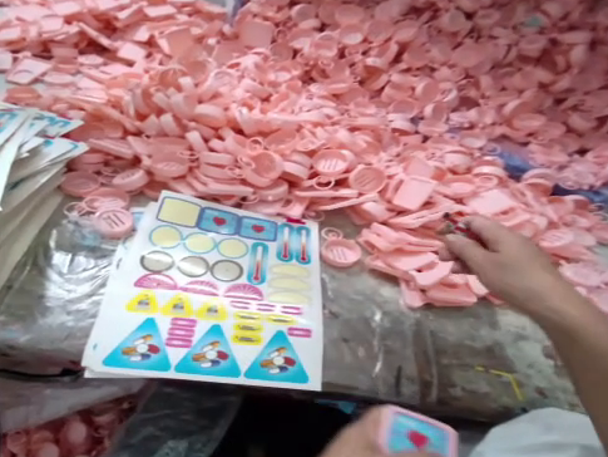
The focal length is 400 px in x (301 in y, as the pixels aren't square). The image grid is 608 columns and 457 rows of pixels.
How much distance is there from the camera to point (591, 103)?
0.820 metres

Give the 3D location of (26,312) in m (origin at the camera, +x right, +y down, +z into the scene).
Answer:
(-0.272, 0.109, 0.358)

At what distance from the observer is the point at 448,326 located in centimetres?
47.7

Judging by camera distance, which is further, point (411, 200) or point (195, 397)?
point (411, 200)

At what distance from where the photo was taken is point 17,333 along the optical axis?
13.47 inches

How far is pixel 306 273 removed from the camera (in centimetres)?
46.9

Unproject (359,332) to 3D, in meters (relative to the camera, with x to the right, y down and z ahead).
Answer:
(0.059, 0.149, 0.437)

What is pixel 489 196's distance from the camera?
0.633 m

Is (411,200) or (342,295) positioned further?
(411,200)

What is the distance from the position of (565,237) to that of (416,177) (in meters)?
0.255

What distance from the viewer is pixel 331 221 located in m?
0.574

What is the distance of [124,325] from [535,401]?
0.431 meters

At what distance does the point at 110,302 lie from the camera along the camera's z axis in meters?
0.384

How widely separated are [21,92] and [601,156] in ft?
3.251

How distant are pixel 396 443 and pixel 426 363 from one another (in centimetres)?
14.2

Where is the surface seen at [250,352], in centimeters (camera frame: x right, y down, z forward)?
(-5.3, 16.0, 38.1)

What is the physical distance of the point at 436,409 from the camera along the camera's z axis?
0.405 metres

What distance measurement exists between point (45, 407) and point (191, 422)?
22.4 centimetres

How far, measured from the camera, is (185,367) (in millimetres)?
356

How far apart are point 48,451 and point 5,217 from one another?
21.53 inches
